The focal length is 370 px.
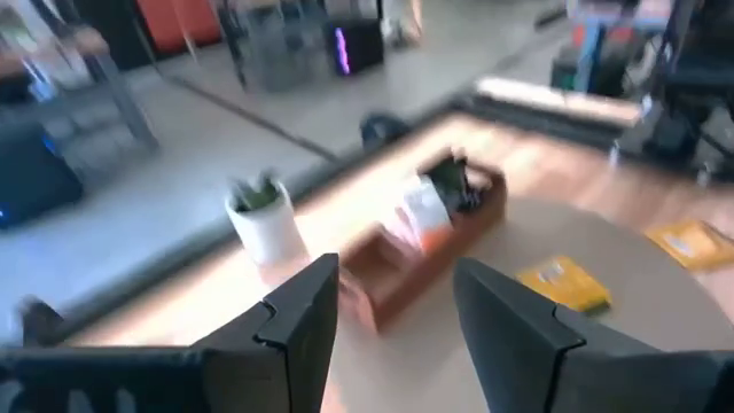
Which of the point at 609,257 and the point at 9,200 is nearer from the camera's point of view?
the point at 609,257

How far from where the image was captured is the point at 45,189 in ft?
7.515

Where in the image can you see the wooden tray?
[427,248]

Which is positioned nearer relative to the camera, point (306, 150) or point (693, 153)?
point (693, 153)

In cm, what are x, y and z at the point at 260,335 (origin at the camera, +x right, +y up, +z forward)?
(-1.8, -2.0, 6.0)

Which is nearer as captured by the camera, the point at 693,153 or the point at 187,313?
the point at 187,313

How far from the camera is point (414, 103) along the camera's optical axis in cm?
306.7

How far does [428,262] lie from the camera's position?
0.409 metres

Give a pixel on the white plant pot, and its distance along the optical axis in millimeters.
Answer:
[265,218], 453 millimeters

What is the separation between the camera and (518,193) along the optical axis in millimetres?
543

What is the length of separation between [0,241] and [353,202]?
2.691m

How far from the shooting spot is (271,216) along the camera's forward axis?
457 millimetres

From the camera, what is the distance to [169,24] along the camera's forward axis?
364.2 centimetres

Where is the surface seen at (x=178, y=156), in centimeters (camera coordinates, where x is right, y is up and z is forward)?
(-145.4, 40.8, 280.4)

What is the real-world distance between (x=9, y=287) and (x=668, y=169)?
2.614 metres

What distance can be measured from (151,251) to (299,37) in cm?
292.6

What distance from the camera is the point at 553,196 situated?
52.9 cm

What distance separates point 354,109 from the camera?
3141 mm

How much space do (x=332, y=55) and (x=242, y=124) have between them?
1269 mm
